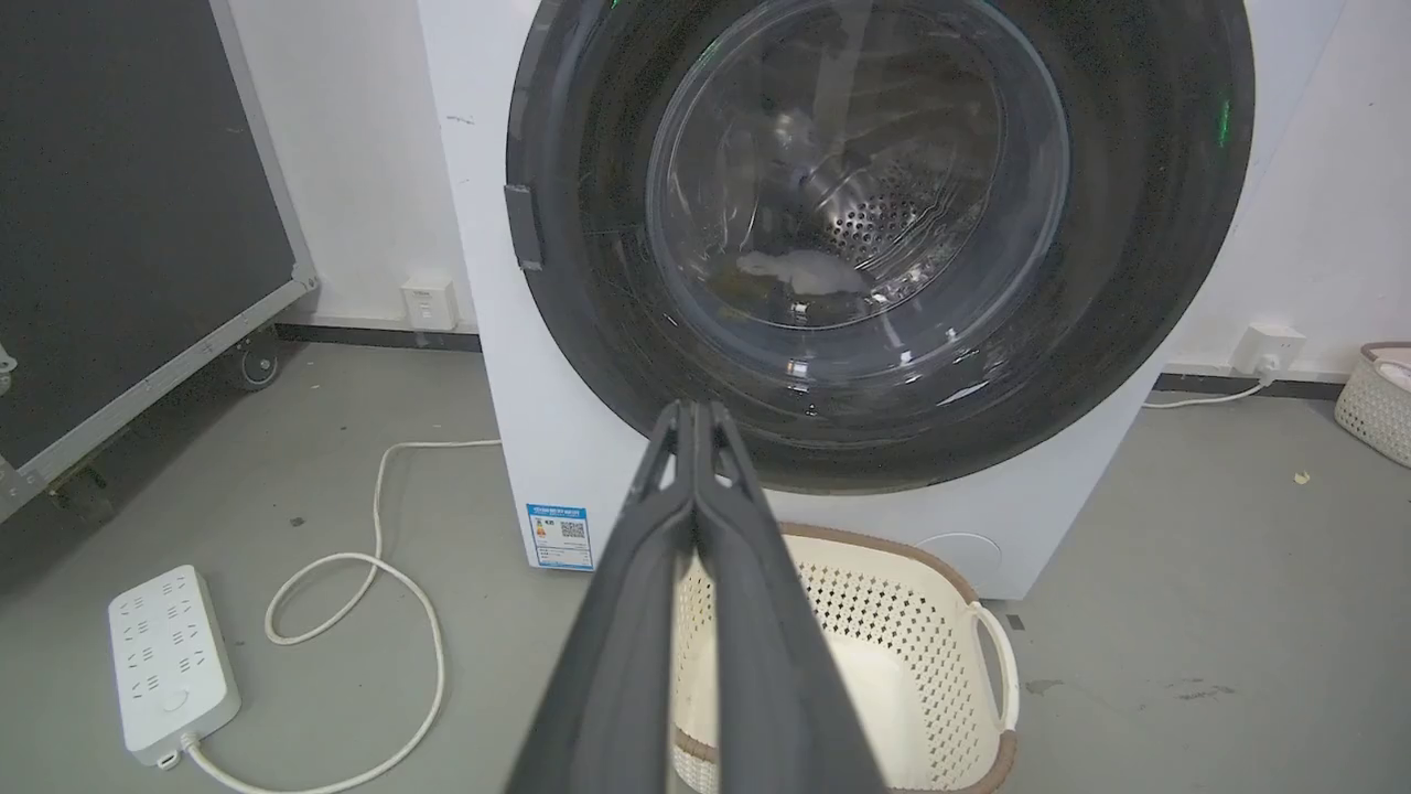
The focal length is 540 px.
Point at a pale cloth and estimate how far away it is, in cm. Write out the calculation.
Position in the image: (798, 268)
Edge pixels: (741, 272), (858, 272)
Size in the image = 858 − 741 = 117 px
Physical size ≈ 10.1 cm
Distance from the camera = focal length × physical size / size in the image = 540 × 10.1 / 117 = 46.6 cm
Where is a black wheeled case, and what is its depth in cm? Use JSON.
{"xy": [121, 221], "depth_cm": 70.0}
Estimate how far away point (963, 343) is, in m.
0.446
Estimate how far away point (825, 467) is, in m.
0.486
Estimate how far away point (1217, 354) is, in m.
1.054
